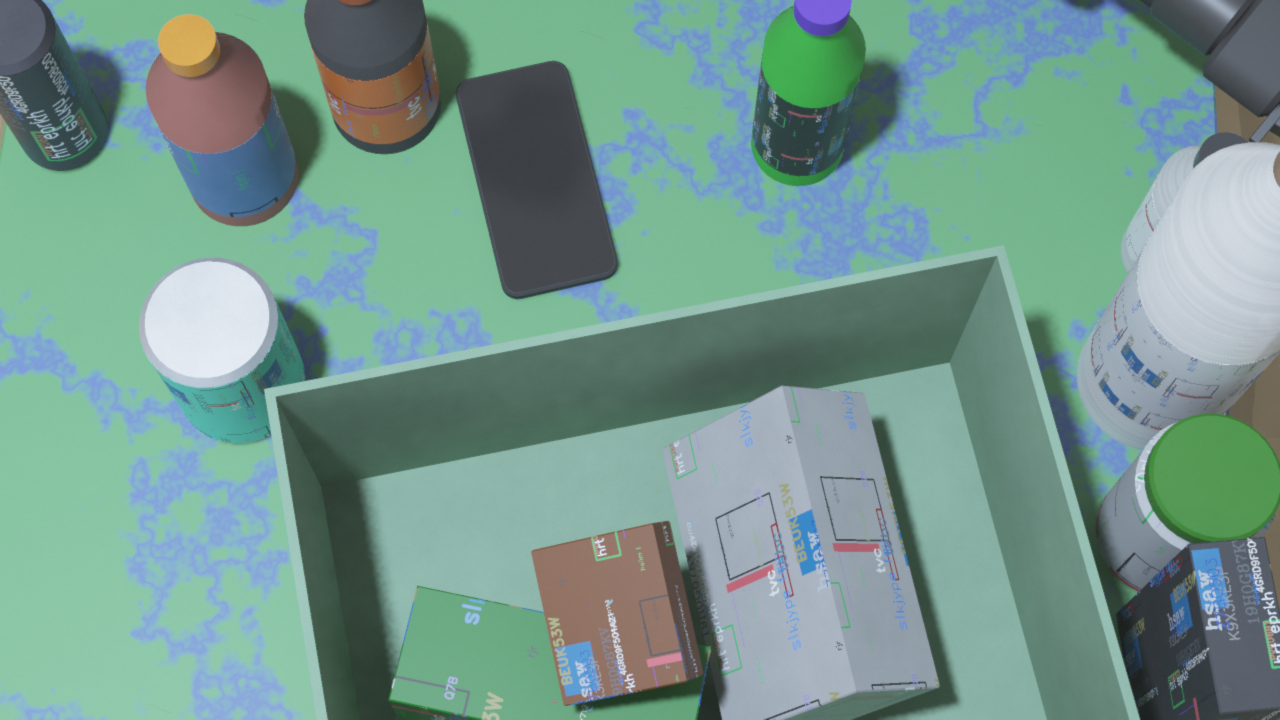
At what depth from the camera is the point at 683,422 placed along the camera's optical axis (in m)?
1.22

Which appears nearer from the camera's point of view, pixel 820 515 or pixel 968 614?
pixel 820 515

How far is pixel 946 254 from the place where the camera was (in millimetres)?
1256

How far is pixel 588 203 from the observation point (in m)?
1.26

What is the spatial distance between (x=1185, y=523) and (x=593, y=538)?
11.91 inches

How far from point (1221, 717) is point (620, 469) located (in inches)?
14.41

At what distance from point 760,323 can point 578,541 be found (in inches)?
5.94

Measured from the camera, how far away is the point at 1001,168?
50.17 inches

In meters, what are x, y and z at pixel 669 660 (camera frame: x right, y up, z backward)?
(0.014, -0.147, -1.032)

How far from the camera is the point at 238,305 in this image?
1125 mm

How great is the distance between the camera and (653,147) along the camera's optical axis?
1.28m

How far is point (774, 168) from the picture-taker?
1.26 meters

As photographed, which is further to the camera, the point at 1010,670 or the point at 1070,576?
the point at 1010,670

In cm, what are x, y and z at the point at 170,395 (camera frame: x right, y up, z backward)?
(-27.2, -2.1, -122.4)

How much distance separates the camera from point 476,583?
1.19 m

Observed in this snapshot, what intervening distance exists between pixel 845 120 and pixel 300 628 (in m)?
0.42

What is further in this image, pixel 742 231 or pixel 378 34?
pixel 742 231
